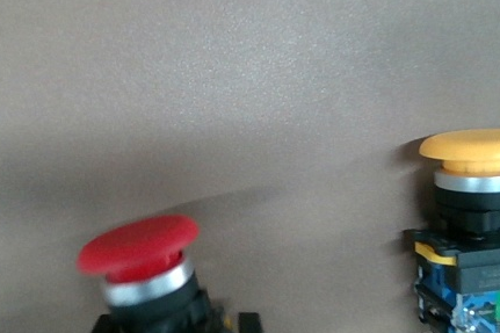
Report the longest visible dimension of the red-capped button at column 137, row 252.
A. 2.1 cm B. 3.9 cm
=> B
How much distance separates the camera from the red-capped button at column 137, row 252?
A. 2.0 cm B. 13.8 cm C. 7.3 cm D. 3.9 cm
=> B
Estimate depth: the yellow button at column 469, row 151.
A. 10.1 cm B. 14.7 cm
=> B
